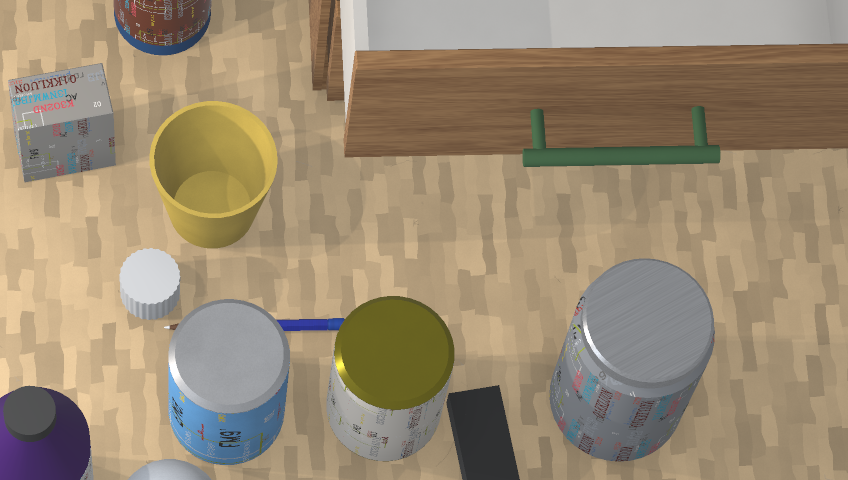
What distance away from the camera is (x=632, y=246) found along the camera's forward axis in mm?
1983

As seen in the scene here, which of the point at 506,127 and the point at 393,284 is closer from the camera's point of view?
the point at 506,127

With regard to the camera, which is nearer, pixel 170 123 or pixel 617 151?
pixel 617 151

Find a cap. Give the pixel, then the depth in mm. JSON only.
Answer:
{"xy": [149, 283], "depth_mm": 1916}

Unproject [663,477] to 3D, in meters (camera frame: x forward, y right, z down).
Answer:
(1.924, 0.154, 0.153)

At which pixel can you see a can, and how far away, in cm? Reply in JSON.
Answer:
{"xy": [227, 381], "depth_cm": 180.9}

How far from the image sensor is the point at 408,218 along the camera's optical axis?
1978mm

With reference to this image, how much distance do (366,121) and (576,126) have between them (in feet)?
0.422

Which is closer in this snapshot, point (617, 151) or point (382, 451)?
point (617, 151)

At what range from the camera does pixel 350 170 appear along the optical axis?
198.8cm

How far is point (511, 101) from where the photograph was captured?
69.71 inches

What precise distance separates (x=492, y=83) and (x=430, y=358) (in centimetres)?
18.5

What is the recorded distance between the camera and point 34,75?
6.246 feet

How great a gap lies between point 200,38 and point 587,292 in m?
0.356

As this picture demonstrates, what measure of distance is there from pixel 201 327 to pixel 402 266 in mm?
192

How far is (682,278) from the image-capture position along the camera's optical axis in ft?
5.952

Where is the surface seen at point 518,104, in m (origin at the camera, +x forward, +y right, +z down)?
(1.775, 0.056, -0.080)

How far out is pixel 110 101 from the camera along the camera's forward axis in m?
1.901

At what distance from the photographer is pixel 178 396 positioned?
1824 millimetres
